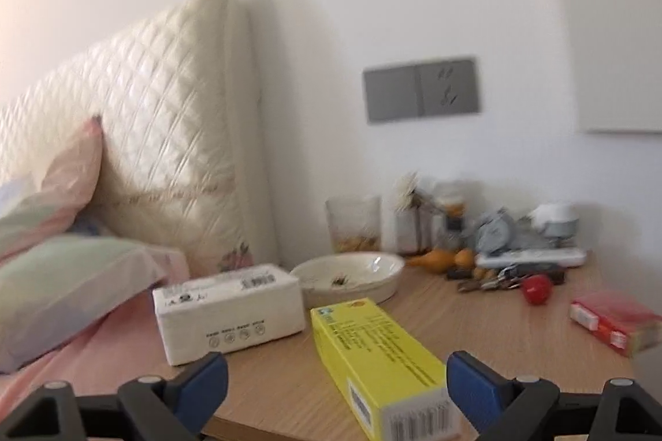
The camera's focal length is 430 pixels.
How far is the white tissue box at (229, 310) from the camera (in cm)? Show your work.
Physical span ≈ 13.5 cm
Edge pixels: (158, 329), (301, 293)
Span in the image = sqrt((301 - 158)^2 + (329 - 293)^2) = 147 px
Depth = focal length * physical span / span in the image = 430 * 13.5 / 147 = 39.5 cm
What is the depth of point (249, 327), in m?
0.38
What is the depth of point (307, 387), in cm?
31.5
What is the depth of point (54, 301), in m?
0.42
